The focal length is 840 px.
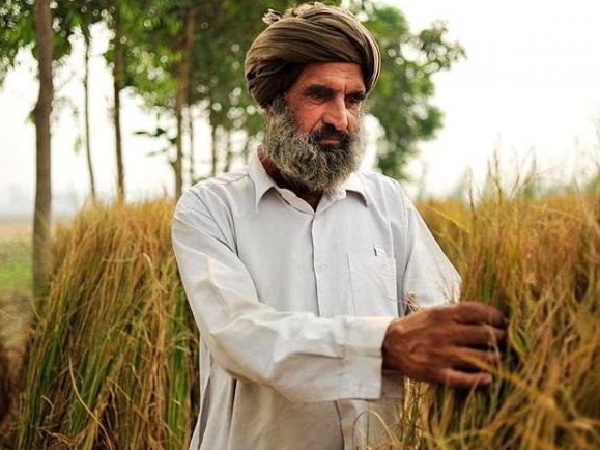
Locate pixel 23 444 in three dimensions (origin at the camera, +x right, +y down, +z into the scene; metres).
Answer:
(-1.02, 0.81, 3.10)

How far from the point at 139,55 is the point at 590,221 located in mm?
5993

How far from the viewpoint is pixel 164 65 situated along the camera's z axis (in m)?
6.80

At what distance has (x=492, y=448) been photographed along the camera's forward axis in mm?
1215

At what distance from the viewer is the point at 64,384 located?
3163mm

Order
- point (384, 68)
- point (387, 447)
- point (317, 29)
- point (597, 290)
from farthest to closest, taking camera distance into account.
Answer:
point (384, 68), point (317, 29), point (387, 447), point (597, 290)

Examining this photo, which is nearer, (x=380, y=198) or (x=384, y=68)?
(x=380, y=198)

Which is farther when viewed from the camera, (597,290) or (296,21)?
(296,21)

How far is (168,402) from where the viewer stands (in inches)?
126

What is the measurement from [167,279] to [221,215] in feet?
4.86

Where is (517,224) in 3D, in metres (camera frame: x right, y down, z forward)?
(0.35, 0.00, 1.35)

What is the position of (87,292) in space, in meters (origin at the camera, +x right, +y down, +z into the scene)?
(-0.81, 0.26, 3.21)

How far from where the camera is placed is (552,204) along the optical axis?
183 cm

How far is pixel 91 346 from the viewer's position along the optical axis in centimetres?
309

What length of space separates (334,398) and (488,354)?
27 centimetres

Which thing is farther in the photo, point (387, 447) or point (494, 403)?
point (387, 447)

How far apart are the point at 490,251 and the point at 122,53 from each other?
5.25m

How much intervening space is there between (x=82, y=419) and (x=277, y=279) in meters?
1.47

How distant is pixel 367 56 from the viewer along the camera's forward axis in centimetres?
204

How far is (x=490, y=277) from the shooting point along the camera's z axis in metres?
1.31

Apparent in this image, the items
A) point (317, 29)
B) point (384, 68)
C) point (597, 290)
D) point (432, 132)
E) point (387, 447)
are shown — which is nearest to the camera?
point (597, 290)

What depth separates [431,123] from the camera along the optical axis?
24.8 meters

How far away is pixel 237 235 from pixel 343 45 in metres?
0.51
